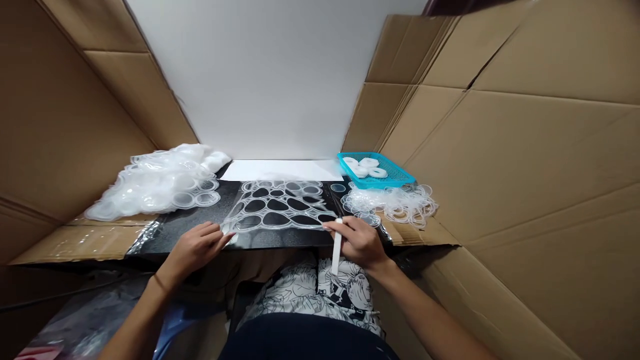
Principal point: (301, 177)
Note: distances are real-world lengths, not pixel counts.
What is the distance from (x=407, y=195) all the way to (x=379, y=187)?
0.089m

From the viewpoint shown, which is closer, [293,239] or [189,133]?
[293,239]

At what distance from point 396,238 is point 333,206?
19.2 cm

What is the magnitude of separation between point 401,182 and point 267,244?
0.515 metres

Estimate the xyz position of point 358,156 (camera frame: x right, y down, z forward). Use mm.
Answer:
(259, -123, 704)

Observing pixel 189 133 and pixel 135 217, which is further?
pixel 189 133

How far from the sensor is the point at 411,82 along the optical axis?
0.490m

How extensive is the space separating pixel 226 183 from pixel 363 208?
1.564 ft

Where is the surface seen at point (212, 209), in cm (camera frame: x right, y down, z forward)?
(-26.1, 12.7, 45.9)

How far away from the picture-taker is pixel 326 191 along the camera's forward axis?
0.552 m

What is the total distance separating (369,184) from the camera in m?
0.547

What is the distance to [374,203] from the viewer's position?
48.1 centimetres

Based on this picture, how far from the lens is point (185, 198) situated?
44.5 cm

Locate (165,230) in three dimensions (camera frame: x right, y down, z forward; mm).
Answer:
(-340, 180, 392)

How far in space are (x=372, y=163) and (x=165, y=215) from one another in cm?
77.1

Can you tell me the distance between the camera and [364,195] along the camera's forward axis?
521mm

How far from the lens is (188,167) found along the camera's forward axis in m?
0.475

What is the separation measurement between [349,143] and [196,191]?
24.36 inches

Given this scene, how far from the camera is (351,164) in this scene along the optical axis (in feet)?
2.171

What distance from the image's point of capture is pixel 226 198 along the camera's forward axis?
49.2cm
